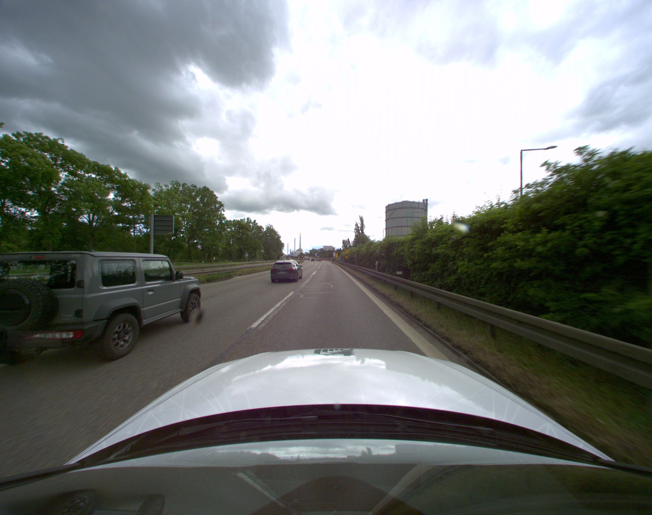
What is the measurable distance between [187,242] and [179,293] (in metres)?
56.1

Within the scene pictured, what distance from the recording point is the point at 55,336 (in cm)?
290

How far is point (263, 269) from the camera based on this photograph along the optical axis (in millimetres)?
32544

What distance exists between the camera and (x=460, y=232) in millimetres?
5595

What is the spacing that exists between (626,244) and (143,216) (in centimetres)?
4323

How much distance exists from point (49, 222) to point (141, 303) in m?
35.1

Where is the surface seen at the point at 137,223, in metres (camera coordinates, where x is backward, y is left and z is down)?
(-38.15, 30.23, -5.07)

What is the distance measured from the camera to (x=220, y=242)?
54141 mm

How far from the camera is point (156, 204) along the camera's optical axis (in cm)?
3980

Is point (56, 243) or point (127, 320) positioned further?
point (56, 243)

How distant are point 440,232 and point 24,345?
8060mm

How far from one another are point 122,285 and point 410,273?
9252 millimetres

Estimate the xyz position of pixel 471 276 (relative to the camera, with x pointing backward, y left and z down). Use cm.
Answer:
(-502, -290, 42)

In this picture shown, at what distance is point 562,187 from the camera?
360cm

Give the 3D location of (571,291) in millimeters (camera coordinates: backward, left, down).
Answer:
(-3380, -3337, 477)

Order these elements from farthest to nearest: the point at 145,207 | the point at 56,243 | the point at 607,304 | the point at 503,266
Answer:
1. the point at 145,207
2. the point at 56,243
3. the point at 503,266
4. the point at 607,304

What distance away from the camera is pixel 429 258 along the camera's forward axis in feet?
26.2

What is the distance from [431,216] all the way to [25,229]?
36.6 metres

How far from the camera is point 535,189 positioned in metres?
3.93

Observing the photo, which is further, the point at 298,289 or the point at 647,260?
the point at 298,289

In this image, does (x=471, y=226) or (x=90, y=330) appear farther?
(x=471, y=226)

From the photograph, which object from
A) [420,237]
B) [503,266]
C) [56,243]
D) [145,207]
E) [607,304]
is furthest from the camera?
[145,207]

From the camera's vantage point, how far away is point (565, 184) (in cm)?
321
